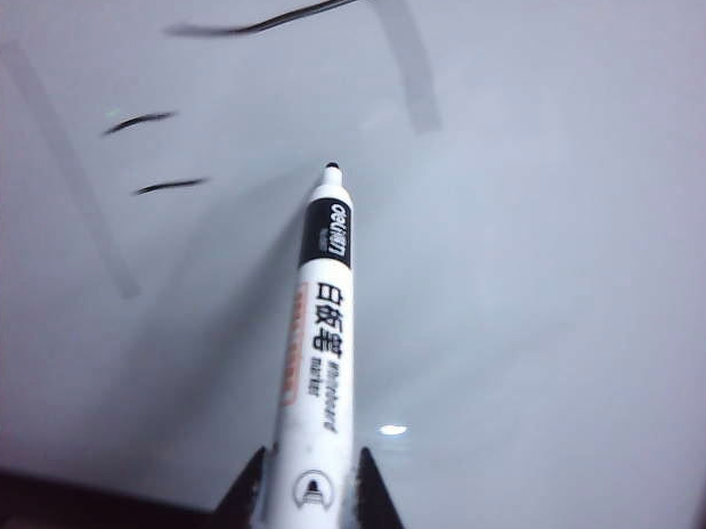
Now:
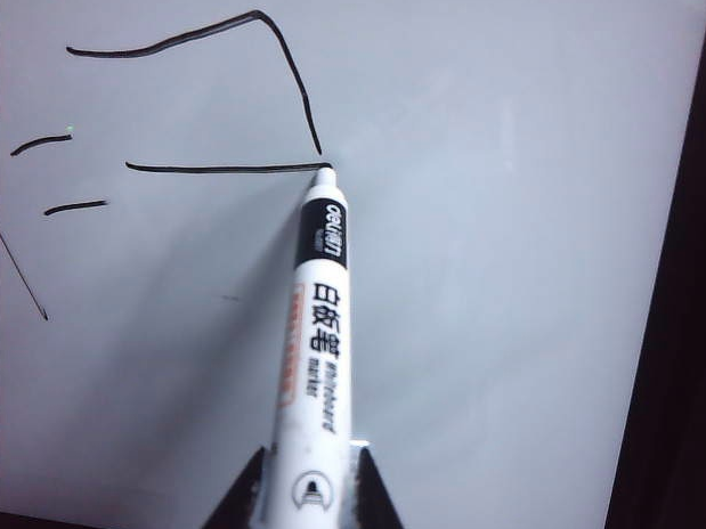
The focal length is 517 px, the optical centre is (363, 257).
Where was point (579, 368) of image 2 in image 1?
[684, 355]
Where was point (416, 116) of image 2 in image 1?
[543, 89]
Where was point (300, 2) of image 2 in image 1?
out of view
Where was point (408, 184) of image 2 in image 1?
[525, 160]
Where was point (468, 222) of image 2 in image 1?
[584, 201]
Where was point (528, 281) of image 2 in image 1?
[641, 263]
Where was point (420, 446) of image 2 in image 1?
[501, 431]
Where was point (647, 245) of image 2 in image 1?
out of view
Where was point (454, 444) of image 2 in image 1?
[538, 430]
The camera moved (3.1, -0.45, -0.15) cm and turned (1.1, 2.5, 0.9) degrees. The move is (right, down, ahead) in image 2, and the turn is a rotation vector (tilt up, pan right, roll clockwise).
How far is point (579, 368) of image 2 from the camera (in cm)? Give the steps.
In image 1: (684, 355)
Lens distortion: small
With the camera's turn undone = (684, 355) rotated by (-1.1, -2.5, -0.9) degrees = (656, 358)
Disparity in x = 656 - 579 = 77 px
Pixels from centre = 656 - 363 = 293 px
Depth = (focal length * move right - pixels from centre * move ahead) / disparity = (517 * 3.1 - 293 * (-0.15)) / 77 = (1602.7 - (-43.95)) / 77 = 1646.65 / 77 = 21.4 cm
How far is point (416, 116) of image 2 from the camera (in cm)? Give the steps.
In image 1: (543, 89)
Lens distortion: small
With the camera's turn undone = (543, 89) rotated by (-1.1, -2.5, -0.9) degrees = (515, 100)
Disparity in x = 515 - 416 = 99 px
Pixels from centre = 515 - 363 = 152 px
Depth = (focal length * move right - pixels from centre * move ahead) / disparity = (517 * 3.1 - 152 * (-0.15)) / 99 = (1602.7 - (-22.8)) / 99 = 1625.5 / 99 = 16.4 cm
